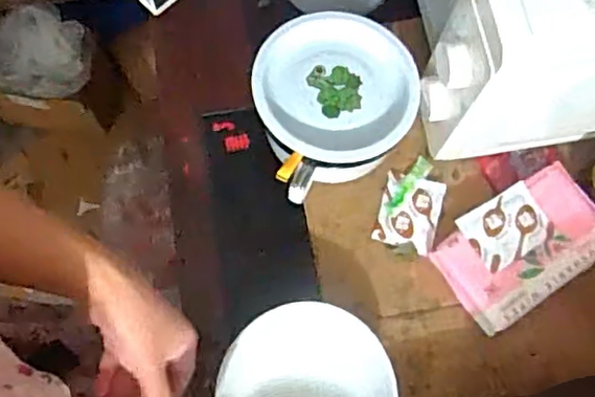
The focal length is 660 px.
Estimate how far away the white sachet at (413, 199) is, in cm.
66.5
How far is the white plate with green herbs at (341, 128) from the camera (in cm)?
61.7
